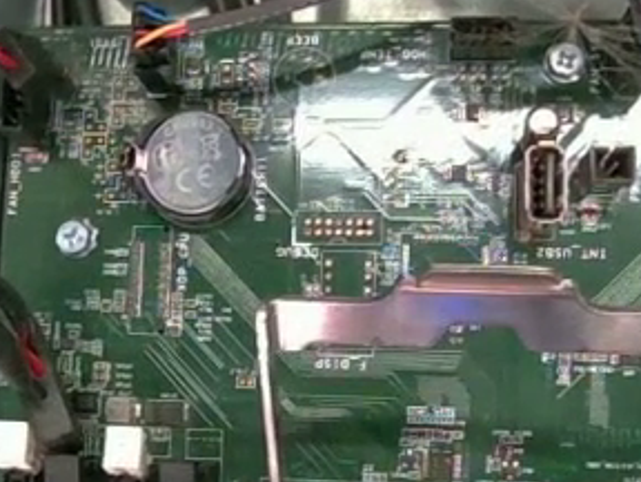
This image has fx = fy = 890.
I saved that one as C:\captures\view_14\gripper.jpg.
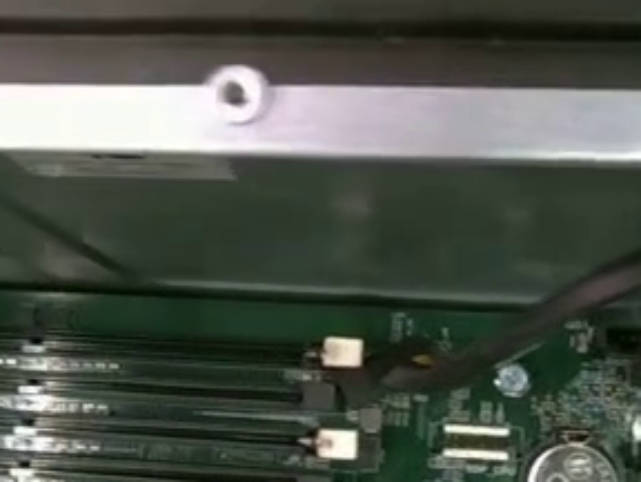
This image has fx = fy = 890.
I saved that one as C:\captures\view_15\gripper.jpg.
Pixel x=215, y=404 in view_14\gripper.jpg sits 16.2 centimetres from the camera.
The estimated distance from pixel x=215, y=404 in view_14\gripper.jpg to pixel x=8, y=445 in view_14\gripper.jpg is 3.7 centimetres.
